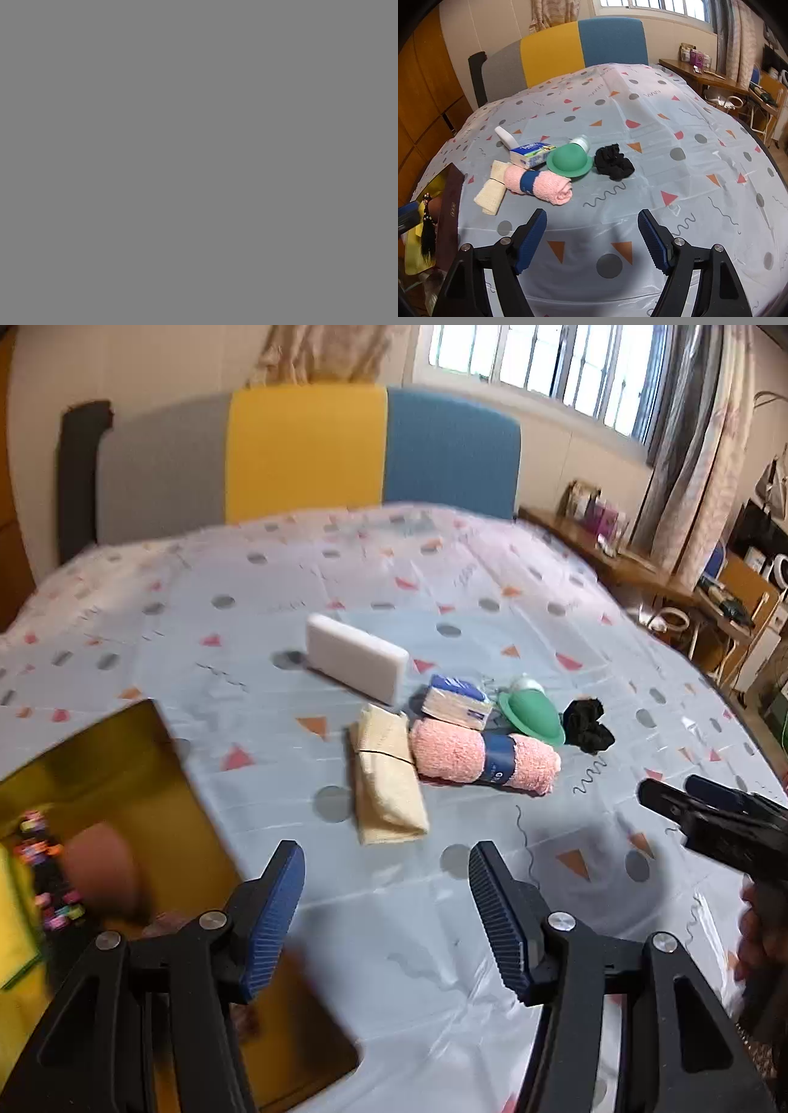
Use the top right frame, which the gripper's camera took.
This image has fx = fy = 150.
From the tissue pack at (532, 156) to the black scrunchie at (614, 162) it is 0.13 m.
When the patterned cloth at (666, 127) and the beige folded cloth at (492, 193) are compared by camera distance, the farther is the patterned cloth.
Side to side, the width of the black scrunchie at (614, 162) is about 0.05 m.
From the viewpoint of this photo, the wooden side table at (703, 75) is 0.53 m away.
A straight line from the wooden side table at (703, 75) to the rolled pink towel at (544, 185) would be 0.93 m long.
